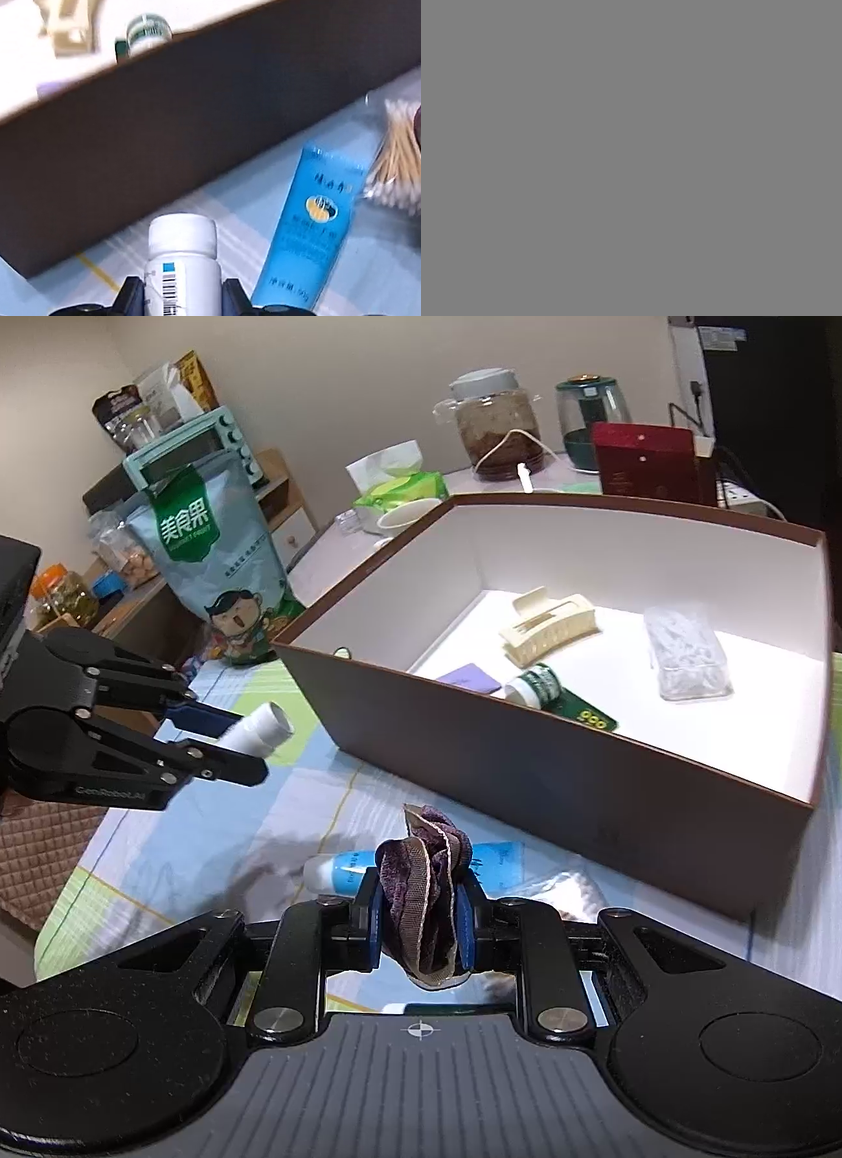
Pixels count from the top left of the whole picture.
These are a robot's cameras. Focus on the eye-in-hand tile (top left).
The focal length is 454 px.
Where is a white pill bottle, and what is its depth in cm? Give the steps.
Location: (182, 284)
Opposite edges: (145, 283), (221, 283)
Apparent size = 221 − 145 = 76 px
Actual size ≈ 2.5 cm
Depth = focal length × actual size / apparent size = 454 × 2.5 / 76 = 14.9 cm
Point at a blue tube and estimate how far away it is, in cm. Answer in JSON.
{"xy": [311, 237], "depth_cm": 22.8}
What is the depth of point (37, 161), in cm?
17.0
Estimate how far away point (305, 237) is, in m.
0.23
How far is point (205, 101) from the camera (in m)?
0.20
